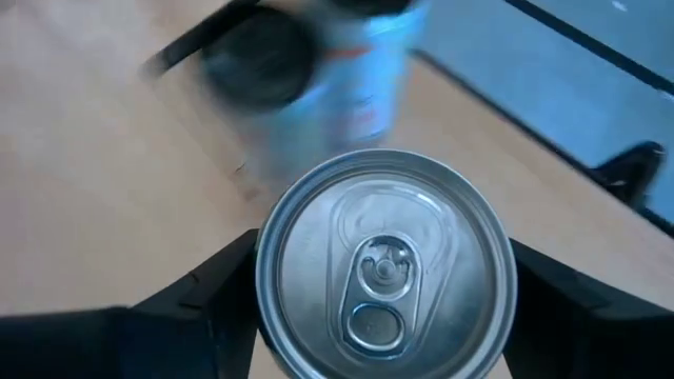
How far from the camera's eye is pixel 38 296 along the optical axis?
29.0 centimetres

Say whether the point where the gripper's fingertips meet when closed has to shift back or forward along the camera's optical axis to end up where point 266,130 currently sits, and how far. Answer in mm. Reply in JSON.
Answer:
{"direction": "forward", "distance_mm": 37}

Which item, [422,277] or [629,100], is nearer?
[422,277]

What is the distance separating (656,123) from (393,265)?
1.703 m

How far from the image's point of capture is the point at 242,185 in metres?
0.325

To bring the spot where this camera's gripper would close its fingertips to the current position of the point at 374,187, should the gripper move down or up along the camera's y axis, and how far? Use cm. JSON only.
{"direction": "up", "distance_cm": 1.9}

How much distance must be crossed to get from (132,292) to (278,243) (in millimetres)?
279

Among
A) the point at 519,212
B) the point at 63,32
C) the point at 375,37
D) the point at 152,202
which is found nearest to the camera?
the point at 375,37

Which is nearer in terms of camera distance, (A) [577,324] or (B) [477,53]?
(A) [577,324]

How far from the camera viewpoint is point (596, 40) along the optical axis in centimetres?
138.8

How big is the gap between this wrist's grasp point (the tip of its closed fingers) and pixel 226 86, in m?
0.081

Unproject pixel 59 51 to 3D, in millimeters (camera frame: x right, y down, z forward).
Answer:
(-309, -156, 379)

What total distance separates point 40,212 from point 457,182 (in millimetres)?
386

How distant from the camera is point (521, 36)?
4.586ft

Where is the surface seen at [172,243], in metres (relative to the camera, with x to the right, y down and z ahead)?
(-0.147, 0.047, 0.306)

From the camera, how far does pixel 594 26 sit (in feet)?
4.630

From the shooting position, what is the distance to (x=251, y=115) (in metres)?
0.133

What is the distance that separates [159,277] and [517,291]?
0.297 meters

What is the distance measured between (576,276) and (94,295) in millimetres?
345

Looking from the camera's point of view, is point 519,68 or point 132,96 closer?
point 132,96

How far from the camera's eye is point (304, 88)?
0.450 feet

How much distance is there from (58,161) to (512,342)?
40.8 centimetres

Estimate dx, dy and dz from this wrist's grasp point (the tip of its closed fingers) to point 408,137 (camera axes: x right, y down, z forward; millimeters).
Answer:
(49, -64, 182)

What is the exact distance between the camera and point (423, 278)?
71 mm

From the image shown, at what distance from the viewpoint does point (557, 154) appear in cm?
29.5

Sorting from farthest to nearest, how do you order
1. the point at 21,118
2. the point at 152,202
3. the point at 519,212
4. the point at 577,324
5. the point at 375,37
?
the point at 21,118 > the point at 152,202 > the point at 519,212 > the point at 375,37 > the point at 577,324

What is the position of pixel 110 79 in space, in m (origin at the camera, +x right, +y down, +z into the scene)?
(-0.244, -0.120, 0.366)
